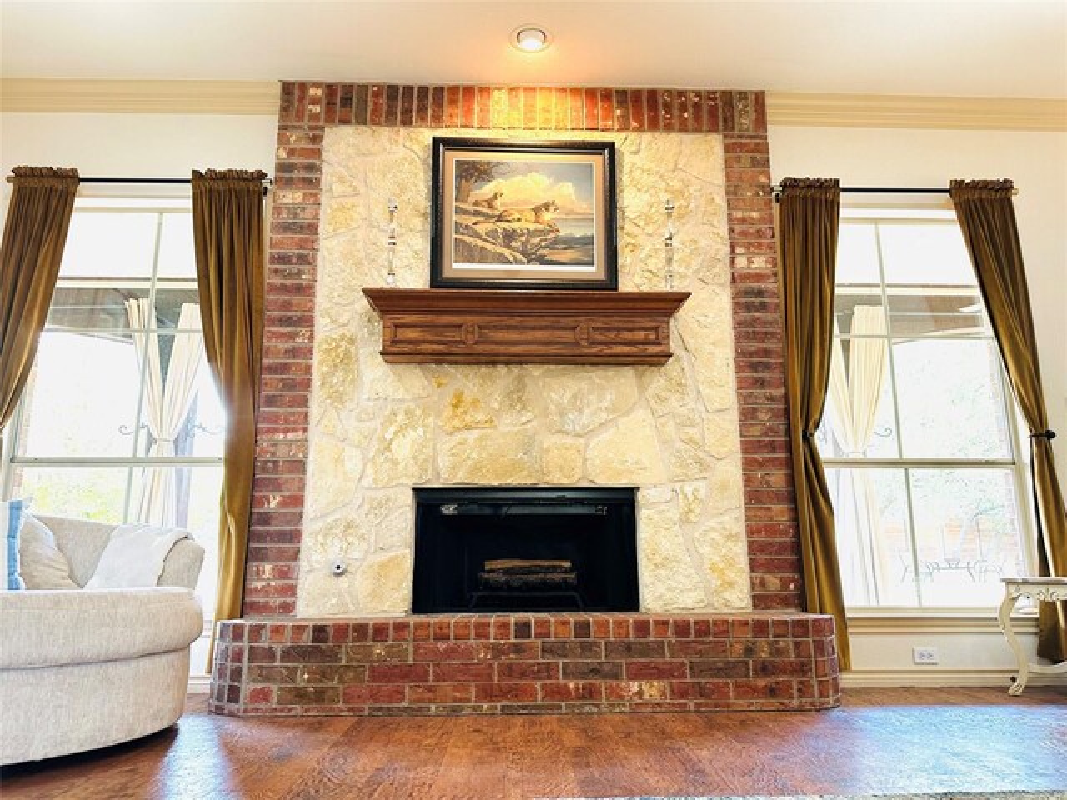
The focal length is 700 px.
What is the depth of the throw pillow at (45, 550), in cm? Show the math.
Edge pixels: (26, 513), (59, 590)
True size: about 28.3 cm
Size in pixels = sqrt((59 - 26)^2 + (590 - 513)^2) = 84 px
Distance = focal length * true size / size in pixels = 700 * 28.3 / 84 = 235.8 cm
